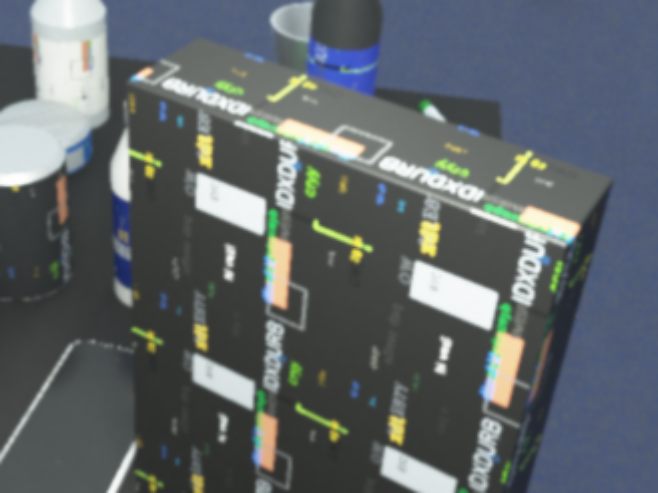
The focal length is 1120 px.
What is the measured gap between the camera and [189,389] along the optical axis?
1.884 ft

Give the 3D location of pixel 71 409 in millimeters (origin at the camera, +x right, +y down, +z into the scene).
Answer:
(-166, 105, 716)

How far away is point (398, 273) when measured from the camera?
0.46 meters

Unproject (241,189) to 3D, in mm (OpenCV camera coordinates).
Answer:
(-38, -25, 485)

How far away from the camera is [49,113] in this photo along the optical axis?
95.4 centimetres

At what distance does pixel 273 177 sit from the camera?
47.2 centimetres

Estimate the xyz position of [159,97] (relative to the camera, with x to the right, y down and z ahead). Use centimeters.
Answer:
(-7.4, -6.5, 48.2)

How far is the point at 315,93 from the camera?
0.49 meters

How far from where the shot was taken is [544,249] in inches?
16.59

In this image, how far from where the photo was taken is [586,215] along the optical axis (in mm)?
433

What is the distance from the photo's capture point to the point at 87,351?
0.76m

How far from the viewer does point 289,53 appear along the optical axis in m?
1.01
